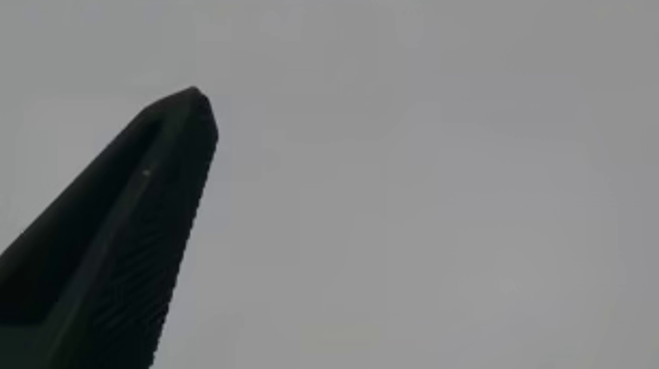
Q1. What distance is point (508, 316) from the camera at?
A1. About 25.6 cm

Q2. what depth is point (143, 67) at
A2. About 35.2 cm

Q3. What's the depth to point (601, 115)?
A3. About 32.9 cm

